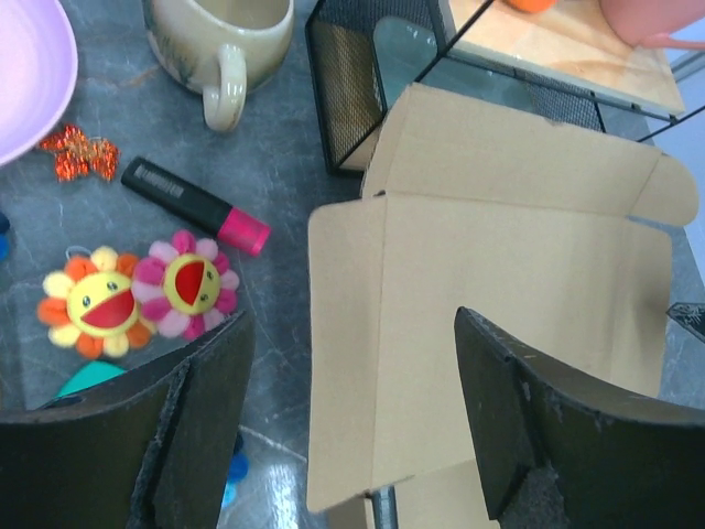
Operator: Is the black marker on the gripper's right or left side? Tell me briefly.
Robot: Going by the photo, left.
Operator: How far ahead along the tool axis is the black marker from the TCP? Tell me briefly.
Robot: Approx. 14.6 cm.
